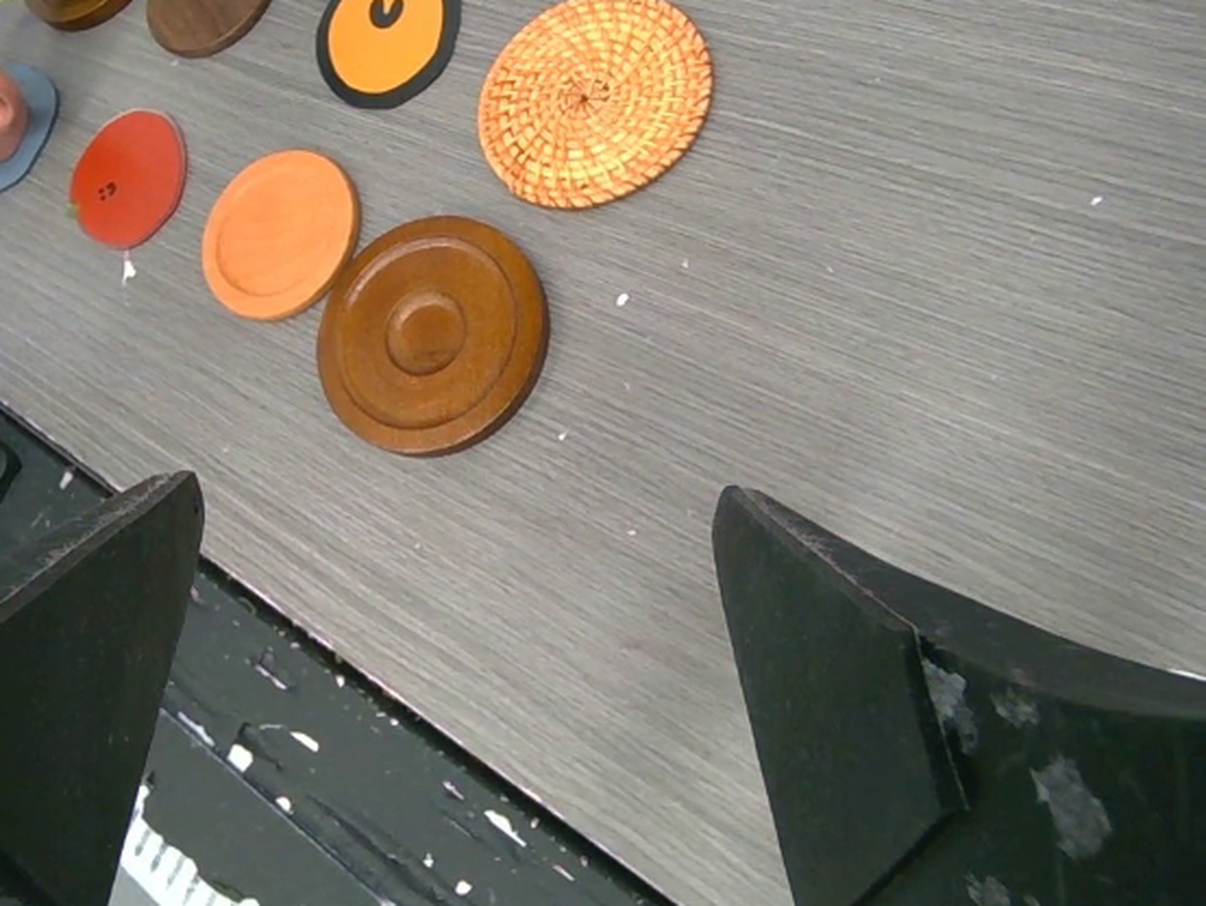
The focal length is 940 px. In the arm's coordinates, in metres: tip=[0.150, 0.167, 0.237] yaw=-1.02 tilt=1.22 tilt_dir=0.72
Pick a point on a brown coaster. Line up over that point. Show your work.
Brown coaster: pixel (432, 323)
Where the gripper would land: (708, 610)
Gap right in the image ≈ -0.110 m
Gap up in the image ≈ 0.128 m
Image right, in the arm's axes = (cos(yaw), sin(yaw)) = (cos(-1.02), sin(-1.02)) = (0.523, -0.852)
Image up, in the arm's axes = (-sin(yaw), cos(yaw)) = (0.852, 0.523)
Move = gap right × image right + gap up × image up = -0.110 × (0.523, -0.852) + 0.128 × (0.852, 0.523) = (0.052, 0.161) m
Target = tip + move = (0.150, 0.167) + (0.052, 0.161) = (0.202, 0.328) m
Distance to move = √(0.052² + 0.161²) = 0.169 m
Lined up to begin with (within 0.02 m)? 0.169 ≥ 0.02, so no
